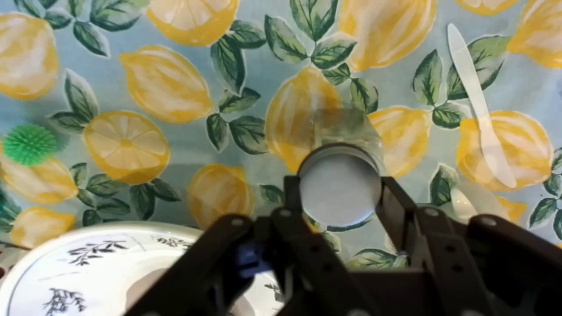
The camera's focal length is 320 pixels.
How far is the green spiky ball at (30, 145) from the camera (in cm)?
26.9
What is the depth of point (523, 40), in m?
0.25
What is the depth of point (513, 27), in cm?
24.3
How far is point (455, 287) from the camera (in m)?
0.08
